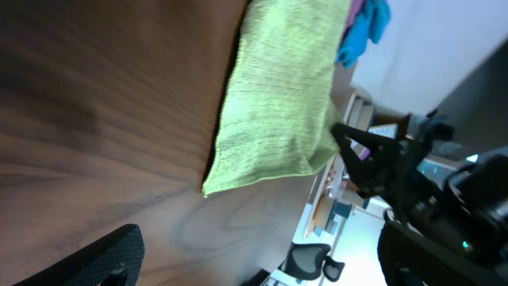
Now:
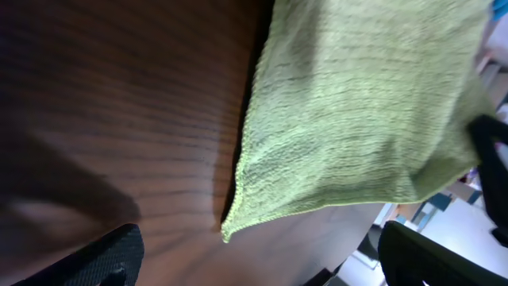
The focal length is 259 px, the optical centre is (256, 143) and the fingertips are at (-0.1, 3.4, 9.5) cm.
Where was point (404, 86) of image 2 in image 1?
[297, 104]
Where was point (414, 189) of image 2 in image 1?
[310, 166]
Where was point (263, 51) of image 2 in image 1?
[231, 74]
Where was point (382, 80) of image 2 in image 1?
[285, 100]
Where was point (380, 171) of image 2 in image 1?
[290, 157]
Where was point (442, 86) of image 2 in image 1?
[317, 104]
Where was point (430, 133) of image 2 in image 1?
[314, 132]
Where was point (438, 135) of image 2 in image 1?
[319, 133]
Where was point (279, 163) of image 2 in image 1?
[235, 143]
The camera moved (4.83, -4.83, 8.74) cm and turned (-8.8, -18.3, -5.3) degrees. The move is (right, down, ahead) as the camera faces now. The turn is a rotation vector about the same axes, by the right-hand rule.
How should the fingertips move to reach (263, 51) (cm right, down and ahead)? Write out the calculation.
In image 1: (231, 74)
Lens distortion: small
Corrected for the turn = (231, 74) rotated by (8.8, 18.3, 5.3) degrees = (325, 28)
Disparity in x = 325 - 263 = 62 px
Pixels from centre = 325 - 256 = 69 px
Depth = (focal length * move right - pixels from centre * move ahead) / disparity = (259 * 4.83 - 69 * 8.74) / 62 = (1250.97 - 603.06) / 62 = 647.91 / 62 = 10.5 cm
Right of the camera = (x - centre x) * depth / focal length = (263 - 256) * 10.5 / 259 = 0.3 cm
Down from the camera = (y - centre y) * depth / focal length = (51 - 143) * 10.5 / 259 = -3.7 cm
Offset = (right, down, depth) - fingertips = (0.3, -3.7, 10.5) - (-0.1, 3.4, 9.5) = (0.4, -7.1, 1.0) cm
Between the fingers? no
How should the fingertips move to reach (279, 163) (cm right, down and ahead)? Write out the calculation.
In image 1: (235, 143)
Lens distortion: small
Corrected for the turn = (235, 143) rotated by (8.8, 18.3, 5.3) degrees = (321, 104)
Disparity in y = 104 - 163 = -59 px
Pixels from centre = 104 - 143 = -39 px
Depth = (focal length * move down - pixels from centre * move ahead) / disparity = (259 * (-4.83) - (-39) * 8.74) / (-59) = (-1250.97 - (-340.86)) / (-59) = -910.11 / (-59) = 15.4 cm
Right of the camera = (x - centre x) * depth / focal length = (279 - 256) * 15.4 / 259 = 1.4 cm
Down from the camera = (y - centre y) * depth / focal length = (163 - 143) * 15.4 / 259 = 1.2 cm
Offset = (right, down, depth) - fingertips = (1.4, 1.2, 15.4) - (-0.1, 3.4, 9.5) = (1.5, -2.2, 5.9) cm
Between the fingers? no
